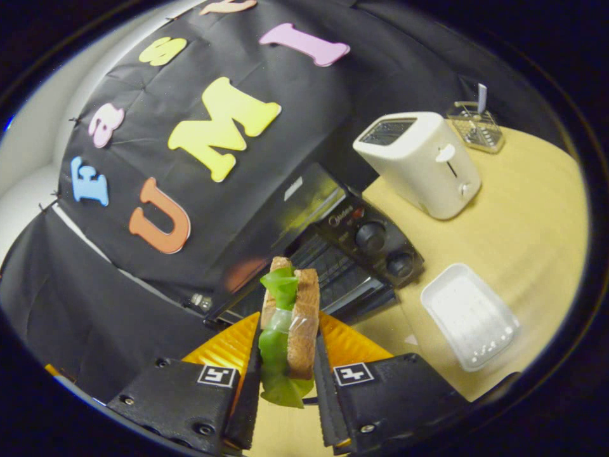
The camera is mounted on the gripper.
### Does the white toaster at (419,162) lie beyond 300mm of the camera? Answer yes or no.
No.

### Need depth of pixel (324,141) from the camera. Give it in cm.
Roughly 56cm.

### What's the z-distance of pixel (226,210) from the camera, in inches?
Roughly 26in.

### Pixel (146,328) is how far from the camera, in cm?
Roughly 56cm.

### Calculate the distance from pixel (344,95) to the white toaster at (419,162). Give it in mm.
Roughly 446mm.

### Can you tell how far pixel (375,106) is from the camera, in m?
Roughly 0.50m.

